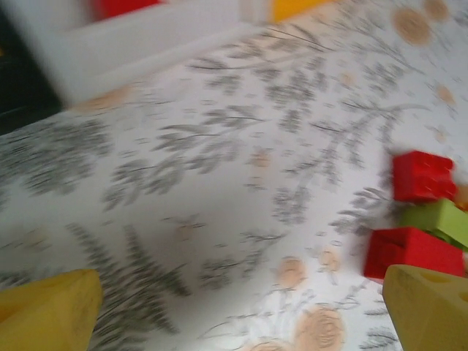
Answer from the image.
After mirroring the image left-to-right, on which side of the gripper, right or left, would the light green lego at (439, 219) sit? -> left
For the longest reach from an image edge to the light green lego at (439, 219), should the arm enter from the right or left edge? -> left
